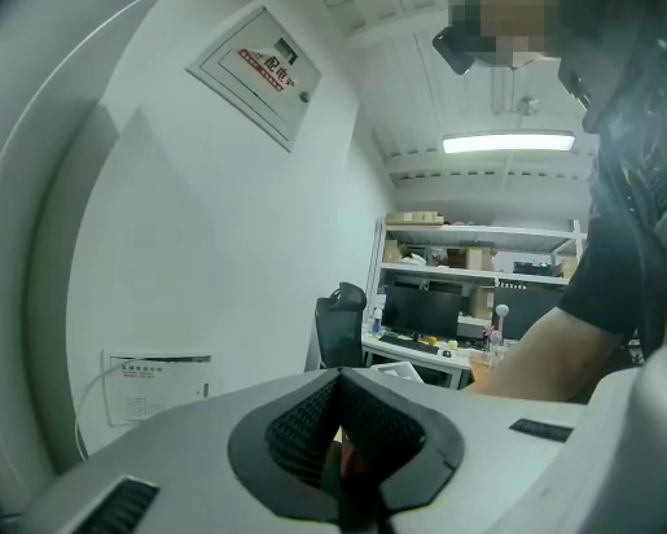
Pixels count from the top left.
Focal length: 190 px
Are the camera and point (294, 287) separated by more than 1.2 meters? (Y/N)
N.

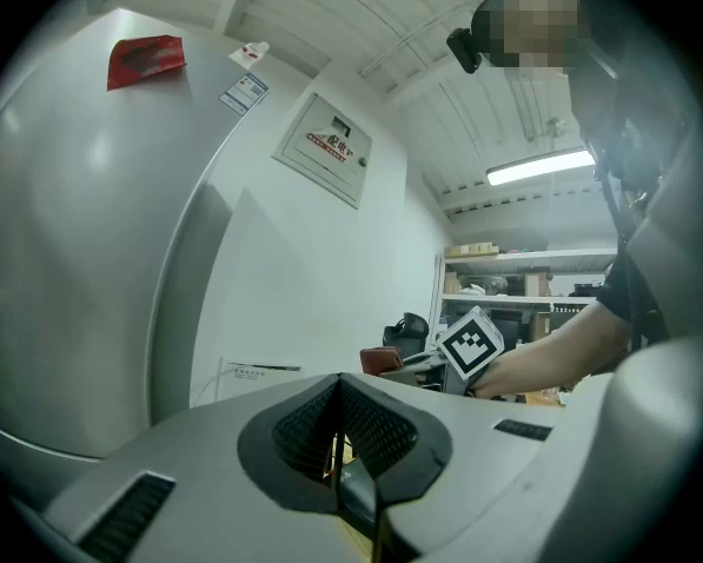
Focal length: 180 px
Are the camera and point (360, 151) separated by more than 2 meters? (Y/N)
N.

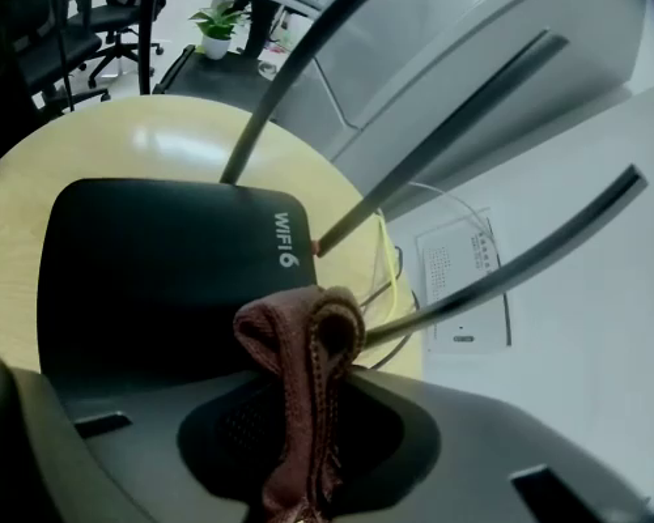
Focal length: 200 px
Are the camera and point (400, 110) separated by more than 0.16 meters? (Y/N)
Y.

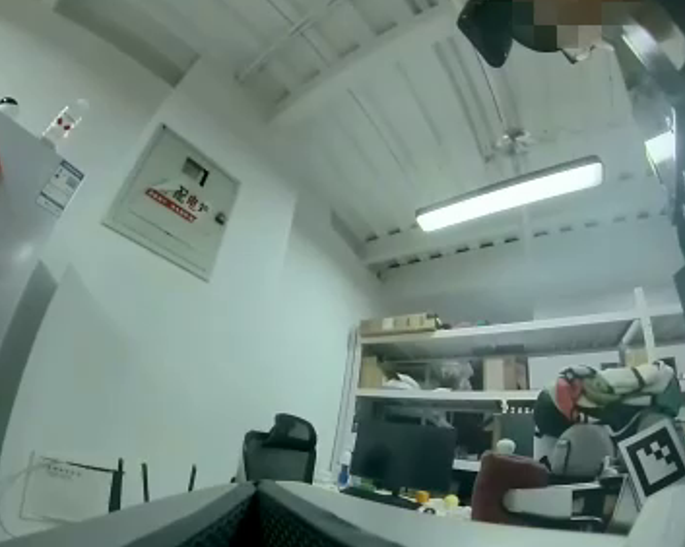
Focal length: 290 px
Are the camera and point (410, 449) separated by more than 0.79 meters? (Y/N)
Y.

